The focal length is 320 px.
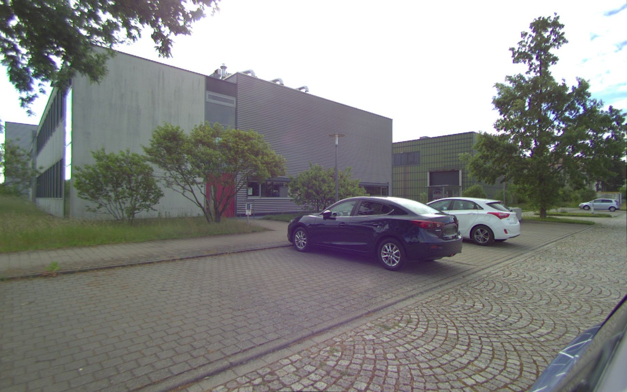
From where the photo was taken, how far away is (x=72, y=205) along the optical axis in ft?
46.3

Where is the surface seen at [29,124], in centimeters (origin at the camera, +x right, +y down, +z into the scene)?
(-4359, -1008, 5044)

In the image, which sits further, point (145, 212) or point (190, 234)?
point (145, 212)

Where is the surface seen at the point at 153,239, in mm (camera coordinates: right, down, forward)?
(-4572, 1332, 9511)

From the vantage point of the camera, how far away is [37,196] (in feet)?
100

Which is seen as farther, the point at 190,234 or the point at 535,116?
the point at 535,116

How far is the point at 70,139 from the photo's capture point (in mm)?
14135

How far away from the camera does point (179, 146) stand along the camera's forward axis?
1076 centimetres

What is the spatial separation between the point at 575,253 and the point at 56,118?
24909mm

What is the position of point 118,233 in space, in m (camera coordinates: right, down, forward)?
(-5.62, 1.18, 9.56)

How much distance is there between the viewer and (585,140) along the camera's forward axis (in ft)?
61.6

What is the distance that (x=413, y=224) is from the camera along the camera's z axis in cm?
617

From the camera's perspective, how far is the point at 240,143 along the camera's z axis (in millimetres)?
11127

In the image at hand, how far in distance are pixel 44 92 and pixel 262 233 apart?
699 cm

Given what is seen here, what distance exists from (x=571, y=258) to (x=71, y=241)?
512 inches

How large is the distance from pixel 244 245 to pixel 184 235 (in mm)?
2636

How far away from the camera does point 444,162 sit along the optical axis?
4771 centimetres

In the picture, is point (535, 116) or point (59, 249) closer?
point (59, 249)

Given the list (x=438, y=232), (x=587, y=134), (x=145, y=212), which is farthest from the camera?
(x=587, y=134)

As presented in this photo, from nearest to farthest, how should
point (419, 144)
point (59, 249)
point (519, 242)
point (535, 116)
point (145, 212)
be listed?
1. point (59, 249)
2. point (519, 242)
3. point (145, 212)
4. point (535, 116)
5. point (419, 144)

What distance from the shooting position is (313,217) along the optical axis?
813 cm

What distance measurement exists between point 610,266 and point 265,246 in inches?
321

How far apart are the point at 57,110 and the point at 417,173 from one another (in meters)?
45.1
